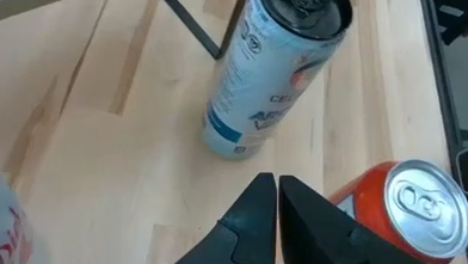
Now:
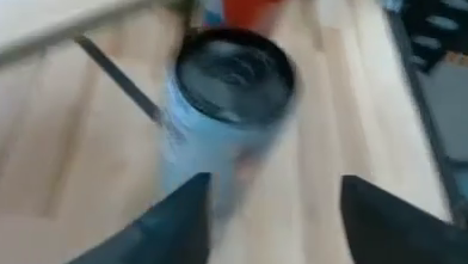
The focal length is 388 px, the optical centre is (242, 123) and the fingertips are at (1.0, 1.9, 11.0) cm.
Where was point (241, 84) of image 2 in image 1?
[309, 9]
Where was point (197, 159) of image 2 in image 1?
[267, 66]
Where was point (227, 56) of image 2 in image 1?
out of view
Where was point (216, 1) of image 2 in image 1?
out of view
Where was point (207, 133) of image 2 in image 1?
[279, 43]
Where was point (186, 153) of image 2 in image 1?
[259, 60]
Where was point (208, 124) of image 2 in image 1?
[282, 35]
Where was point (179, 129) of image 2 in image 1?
[257, 37]
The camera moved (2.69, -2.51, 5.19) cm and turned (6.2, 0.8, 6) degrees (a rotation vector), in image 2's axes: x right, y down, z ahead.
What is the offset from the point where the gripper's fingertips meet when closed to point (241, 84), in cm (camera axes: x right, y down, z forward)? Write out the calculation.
In image 1: (309, 9)
Lens distortion: small
Without the rotation = (309, 9) rotated by (-6.2, -0.8, -6) degrees = (292, 48)
Shift in x = 292 - 241 = 51 px
Pixels from centre = 292 - 242 = 50 px
Depth = (focal length · move right - pixels from centre · move ahead) / shift = (388 · 2.69 - 50 · 5.19) / 51 = (1043.72 - 259.5) / 51 = 784.22 / 51 = 15.4 cm
Right of the camera = (x - centre x) · depth / focal length = (241 - 242) · 15.4 / 388 = 0.0 cm
Down from the camera = (y - centre y) · depth / focal length = (84 - 123) · 15.4 / 388 = -1.5 cm
From the fingertips = (right, down, depth) - fingertips = (0.0, -1.5, 15.4) - (1.0, 1.9, 11.0) = (-1.0, -3.4, 4.4) cm
Between the fingers? no
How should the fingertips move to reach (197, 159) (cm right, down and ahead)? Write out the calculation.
In image 1: (267, 66)
Lens distortion: small
Without the rotation = (267, 66) rotated by (-6.2, -0.8, -6) degrees = (257, 106)
Shift in x = 257 - 197 = 60 px
Pixels from centre = 257 - 242 = 15 px
Depth = (focal length · move right - pixels from centre · move ahead) / shift = (388 · 2.69 - 15 · 5.19) / 60 = (1043.72 - 77.85) / 60 = 965.87 / 60 = 16.1 cm
Right of the camera = (x - centre x) · depth / focal length = (197 - 242) · 16.1 / 388 = -1.9 cm
Down from the camera = (y - centre y) · depth / focal length = (159 - 123) · 16.1 / 388 = 1.5 cm
From the fingertips = (right, down, depth) - fingertips = (-1.9, 1.5, 16.1) - (1.0, 1.9, 11.0) = (-2.9, -0.4, 5.1) cm
Between the fingers? no
